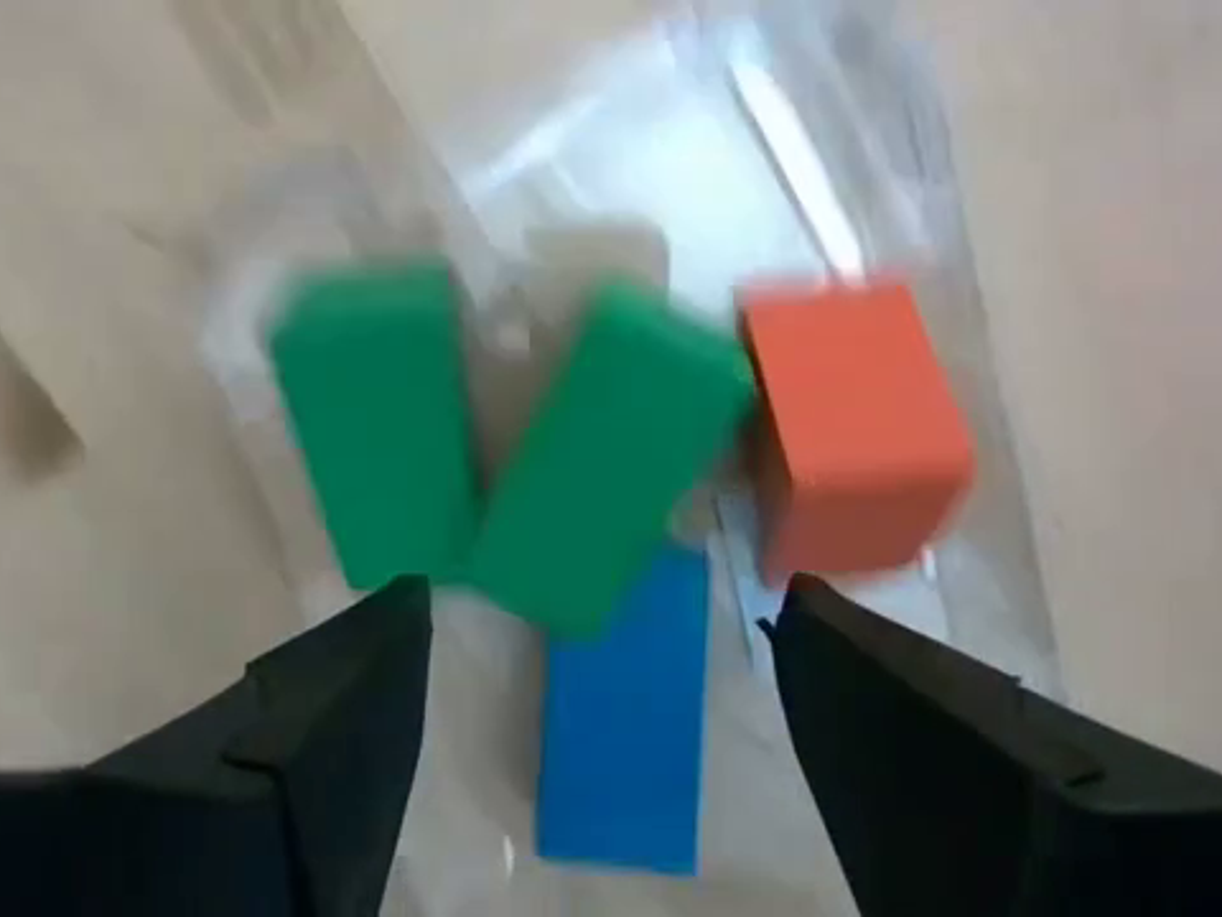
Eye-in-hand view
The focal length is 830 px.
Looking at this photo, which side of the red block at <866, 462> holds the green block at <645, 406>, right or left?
left
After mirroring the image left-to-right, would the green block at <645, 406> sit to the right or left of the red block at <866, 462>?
right
